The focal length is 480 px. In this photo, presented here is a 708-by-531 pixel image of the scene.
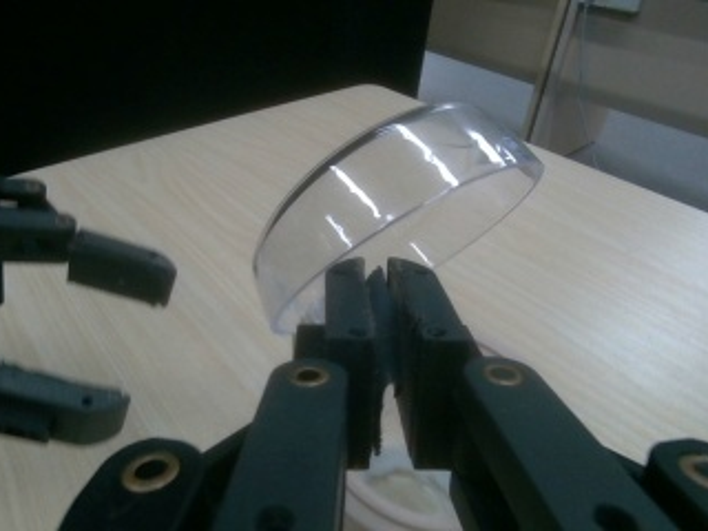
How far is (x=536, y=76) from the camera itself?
5.169 ft

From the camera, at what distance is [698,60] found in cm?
127.0

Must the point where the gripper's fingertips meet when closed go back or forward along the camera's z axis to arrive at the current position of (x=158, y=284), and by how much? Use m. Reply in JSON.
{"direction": "forward", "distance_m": 0.079}

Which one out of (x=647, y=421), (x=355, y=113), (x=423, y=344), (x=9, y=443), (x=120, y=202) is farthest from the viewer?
(x=355, y=113)

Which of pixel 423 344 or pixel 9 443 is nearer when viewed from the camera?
pixel 423 344

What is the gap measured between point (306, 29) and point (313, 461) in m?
0.899

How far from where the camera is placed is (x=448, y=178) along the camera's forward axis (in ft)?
0.341

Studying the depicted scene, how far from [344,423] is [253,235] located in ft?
1.005

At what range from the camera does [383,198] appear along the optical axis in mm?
91

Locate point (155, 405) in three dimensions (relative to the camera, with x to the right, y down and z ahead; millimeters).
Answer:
(-101, 71, 238)

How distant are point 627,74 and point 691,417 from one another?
144.4cm

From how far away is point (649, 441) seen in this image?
24.2 centimetres

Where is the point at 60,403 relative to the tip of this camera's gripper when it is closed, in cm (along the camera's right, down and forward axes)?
(-8.7, 3.1, 1.9)

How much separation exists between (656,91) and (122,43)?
1388 millimetres

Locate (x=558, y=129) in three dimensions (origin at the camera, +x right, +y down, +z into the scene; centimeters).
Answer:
(72.2, -48.2, 173.5)

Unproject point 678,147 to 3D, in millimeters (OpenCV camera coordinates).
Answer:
(1298, -475, 1983)

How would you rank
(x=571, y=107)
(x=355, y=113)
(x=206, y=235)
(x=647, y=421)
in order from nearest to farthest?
(x=647, y=421) → (x=206, y=235) → (x=355, y=113) → (x=571, y=107)

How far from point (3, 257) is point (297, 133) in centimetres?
36.0

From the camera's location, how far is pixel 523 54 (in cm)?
158.6

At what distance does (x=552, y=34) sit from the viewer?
1481mm

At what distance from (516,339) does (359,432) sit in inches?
9.19

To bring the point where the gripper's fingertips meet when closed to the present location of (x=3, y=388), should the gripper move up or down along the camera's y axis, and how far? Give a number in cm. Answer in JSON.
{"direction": "down", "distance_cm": 2.6}

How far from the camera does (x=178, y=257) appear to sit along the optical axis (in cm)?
32.9

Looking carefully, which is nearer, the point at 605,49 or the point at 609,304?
the point at 609,304

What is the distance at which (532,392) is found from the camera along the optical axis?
6.7cm

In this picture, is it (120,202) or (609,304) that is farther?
(120,202)

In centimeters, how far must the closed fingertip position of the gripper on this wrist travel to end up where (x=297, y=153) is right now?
37.3
